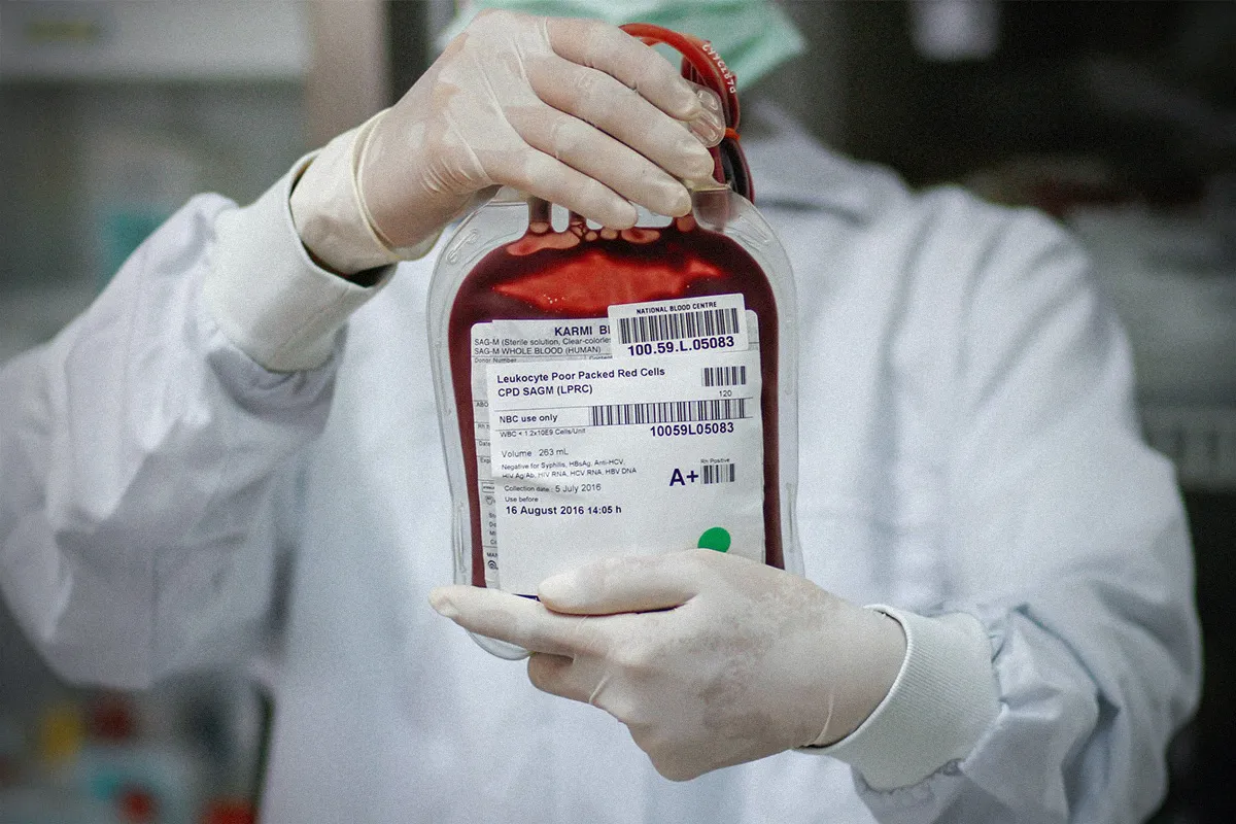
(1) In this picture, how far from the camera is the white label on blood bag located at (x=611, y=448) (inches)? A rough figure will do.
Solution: 23 inches.
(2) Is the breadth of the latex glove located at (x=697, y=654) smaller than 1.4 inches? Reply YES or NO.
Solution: NO.
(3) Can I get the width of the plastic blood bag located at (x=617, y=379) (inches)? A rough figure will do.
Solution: 5 inches.
